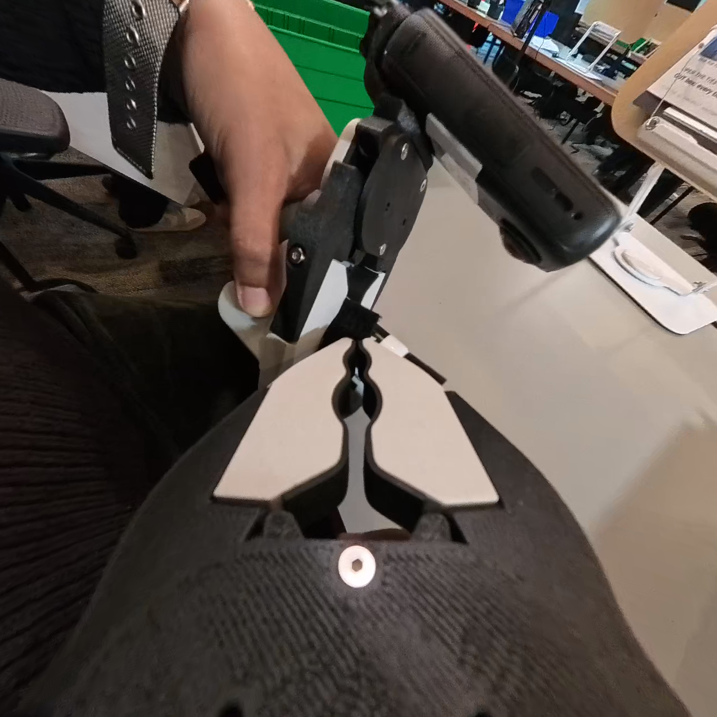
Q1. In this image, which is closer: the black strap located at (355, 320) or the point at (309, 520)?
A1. the point at (309, 520)

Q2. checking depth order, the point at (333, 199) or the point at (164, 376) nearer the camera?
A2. the point at (333, 199)

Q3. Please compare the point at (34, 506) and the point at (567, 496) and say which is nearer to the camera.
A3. the point at (34, 506)

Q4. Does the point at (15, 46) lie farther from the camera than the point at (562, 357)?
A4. nope

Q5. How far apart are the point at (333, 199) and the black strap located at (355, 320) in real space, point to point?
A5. about 59 mm

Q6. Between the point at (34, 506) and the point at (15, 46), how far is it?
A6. about 184 mm

